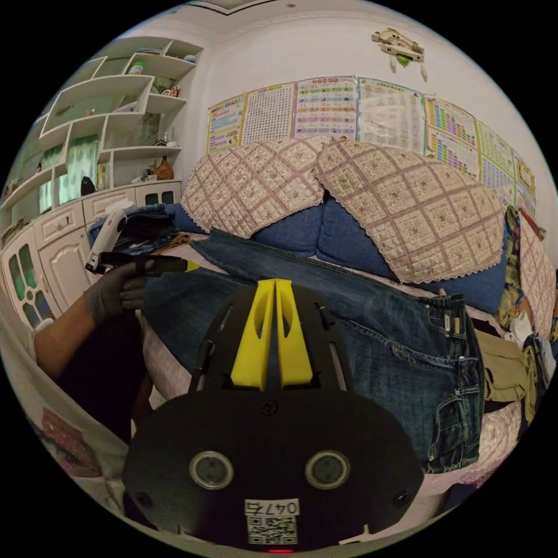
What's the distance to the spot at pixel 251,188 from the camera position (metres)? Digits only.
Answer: 0.991
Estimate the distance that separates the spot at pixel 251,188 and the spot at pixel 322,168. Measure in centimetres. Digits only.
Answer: 48.1
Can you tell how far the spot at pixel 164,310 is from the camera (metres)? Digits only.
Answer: 0.477
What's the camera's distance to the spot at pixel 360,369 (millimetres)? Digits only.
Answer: 351
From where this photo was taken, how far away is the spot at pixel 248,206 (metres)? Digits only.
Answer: 0.999
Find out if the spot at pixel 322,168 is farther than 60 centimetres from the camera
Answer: Yes
